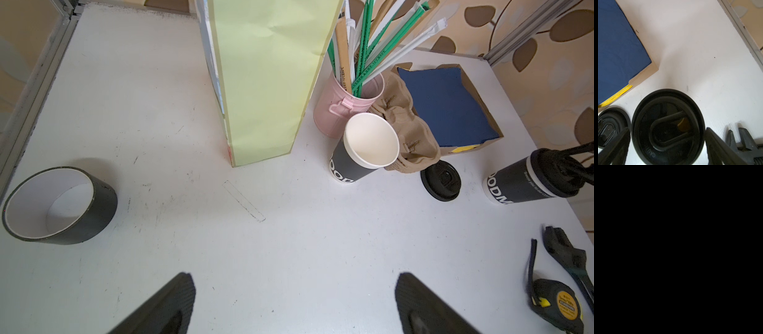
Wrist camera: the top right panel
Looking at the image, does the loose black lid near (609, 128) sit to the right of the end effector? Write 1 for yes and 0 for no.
0
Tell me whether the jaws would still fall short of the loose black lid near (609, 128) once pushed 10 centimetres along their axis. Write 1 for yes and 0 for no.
0
